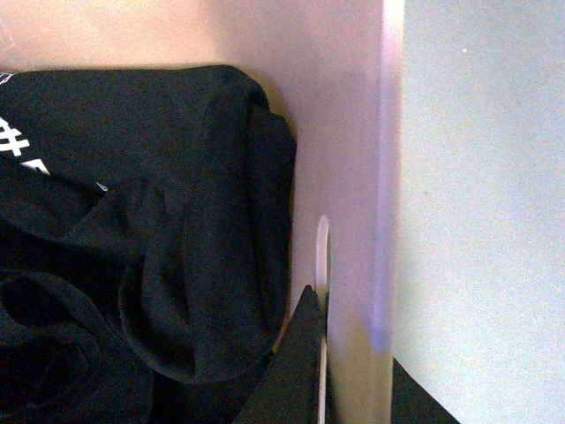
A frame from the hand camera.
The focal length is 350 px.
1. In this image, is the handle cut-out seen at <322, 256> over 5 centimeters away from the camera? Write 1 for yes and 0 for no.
1
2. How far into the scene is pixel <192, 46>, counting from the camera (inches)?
6.6 inches.
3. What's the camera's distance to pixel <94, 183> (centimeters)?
21.9 centimeters.
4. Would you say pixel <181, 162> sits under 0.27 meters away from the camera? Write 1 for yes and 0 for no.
1
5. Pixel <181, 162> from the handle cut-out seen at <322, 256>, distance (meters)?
0.120 meters.
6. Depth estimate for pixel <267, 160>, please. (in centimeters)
16.1 centimeters.
